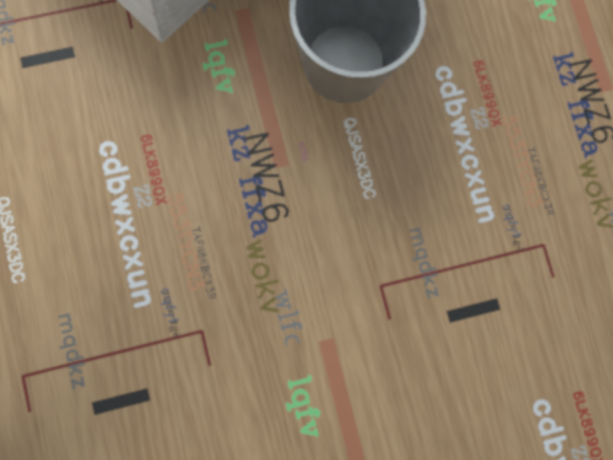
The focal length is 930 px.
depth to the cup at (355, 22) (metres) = 0.599
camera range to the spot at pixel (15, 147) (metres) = 0.583
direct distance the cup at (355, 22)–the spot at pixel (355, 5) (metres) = 0.020
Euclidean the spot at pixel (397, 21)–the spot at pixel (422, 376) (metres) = 0.218
